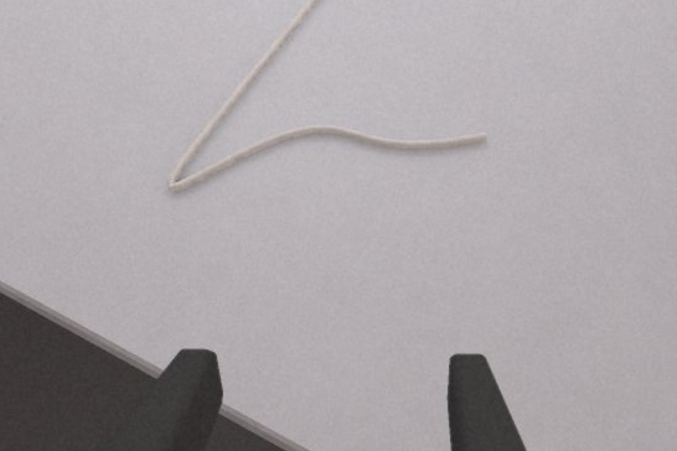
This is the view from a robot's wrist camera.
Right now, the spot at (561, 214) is 222 mm from the gripper tips.
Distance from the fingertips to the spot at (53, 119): 293 mm.
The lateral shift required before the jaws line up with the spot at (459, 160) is 44 mm to the right.
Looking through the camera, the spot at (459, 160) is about 327 mm away.
